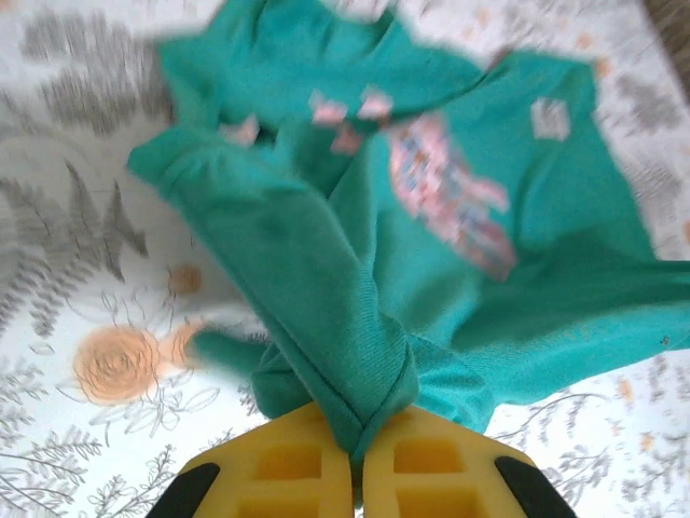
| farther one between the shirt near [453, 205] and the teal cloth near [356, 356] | the shirt |
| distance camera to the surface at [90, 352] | 220 mm |
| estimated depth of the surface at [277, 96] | 309 mm |
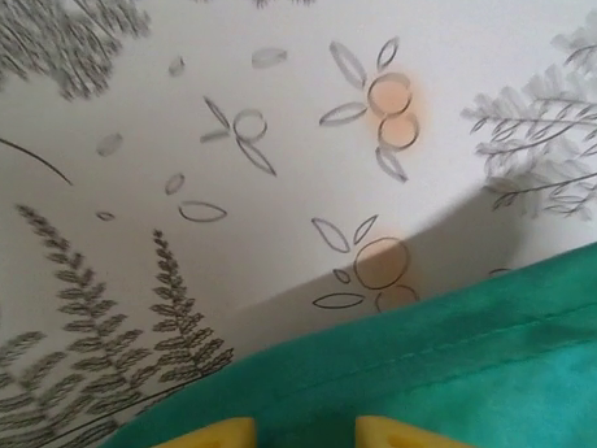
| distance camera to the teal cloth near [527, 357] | 100 mm |
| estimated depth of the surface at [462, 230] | 115 mm |
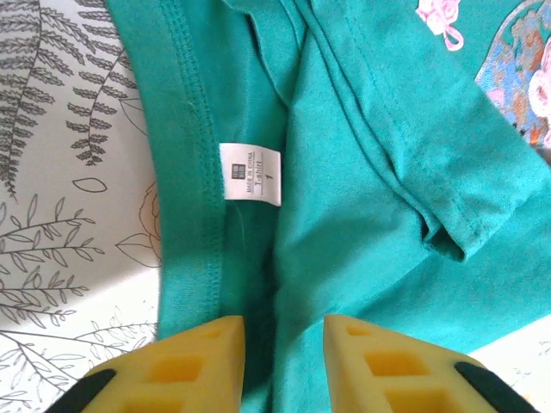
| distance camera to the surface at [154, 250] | 114 mm |
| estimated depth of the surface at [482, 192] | 141 mm |
